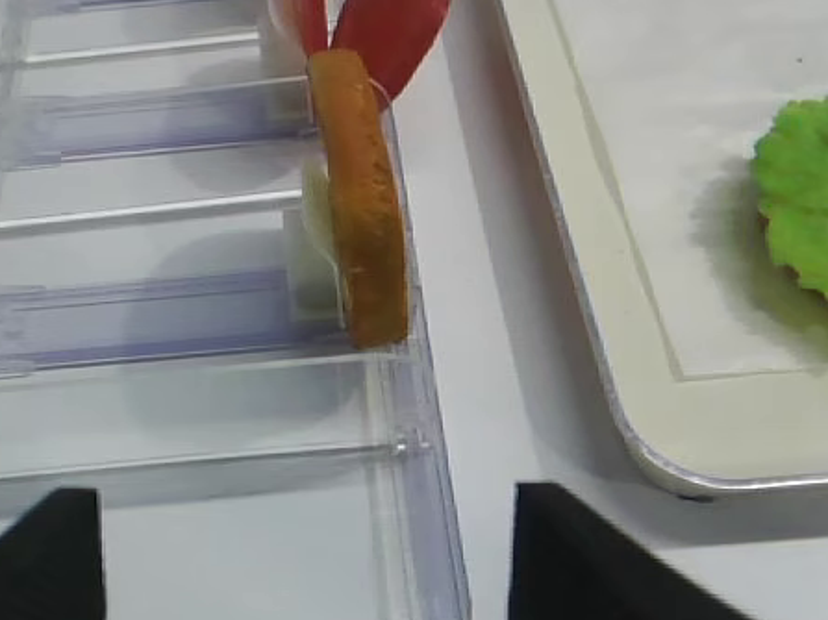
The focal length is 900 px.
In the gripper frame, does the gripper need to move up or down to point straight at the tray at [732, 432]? down
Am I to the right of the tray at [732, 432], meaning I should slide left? nope
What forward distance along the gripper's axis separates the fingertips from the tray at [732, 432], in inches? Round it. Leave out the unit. 7
